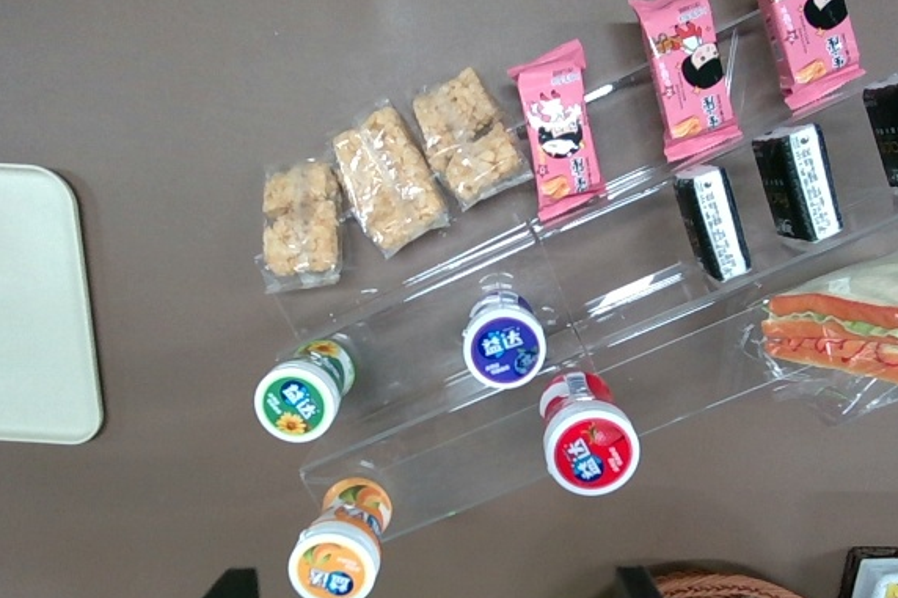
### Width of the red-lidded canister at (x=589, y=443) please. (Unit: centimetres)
5.2 cm.

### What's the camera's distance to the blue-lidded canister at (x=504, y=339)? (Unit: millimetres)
398 mm.

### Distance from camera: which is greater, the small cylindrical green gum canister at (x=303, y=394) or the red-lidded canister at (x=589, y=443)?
The small cylindrical green gum canister.

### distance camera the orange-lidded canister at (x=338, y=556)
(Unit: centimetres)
37.2 cm.

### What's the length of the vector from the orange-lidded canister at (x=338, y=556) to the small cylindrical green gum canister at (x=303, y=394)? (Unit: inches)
4.3 in.

